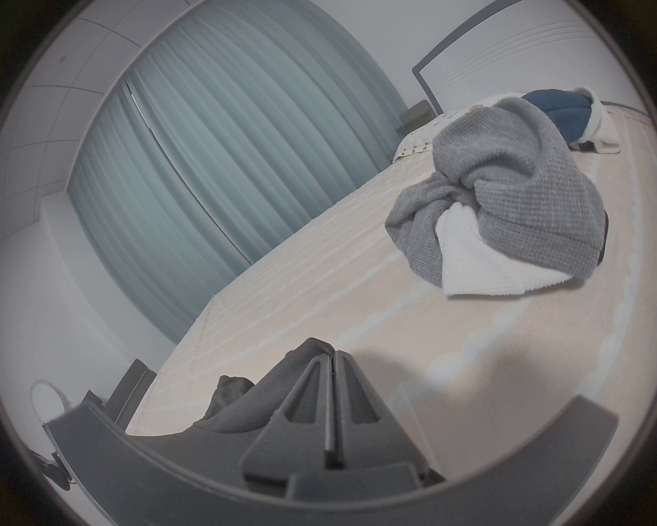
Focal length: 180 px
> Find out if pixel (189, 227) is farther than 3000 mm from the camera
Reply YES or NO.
NO
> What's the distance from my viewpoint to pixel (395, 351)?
The depth is 127 mm.
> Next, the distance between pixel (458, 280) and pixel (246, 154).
roughly 1370 mm
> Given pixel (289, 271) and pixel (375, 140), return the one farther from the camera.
It would be pixel (375, 140).
